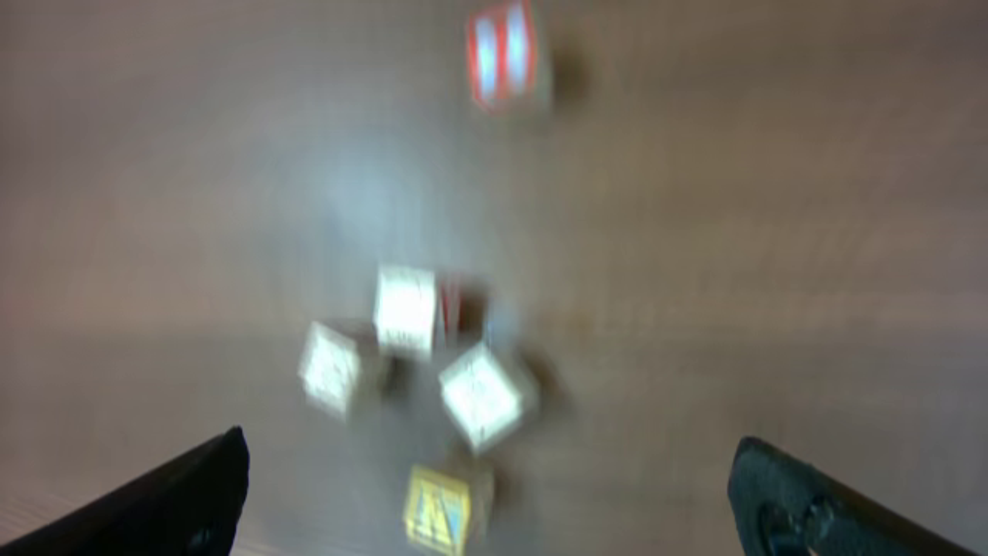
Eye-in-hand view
How far must the jaws travel forward to reach the level of the cream cube seen at (488, 383)? (in cm)
Answer: about 11.0 centimetres
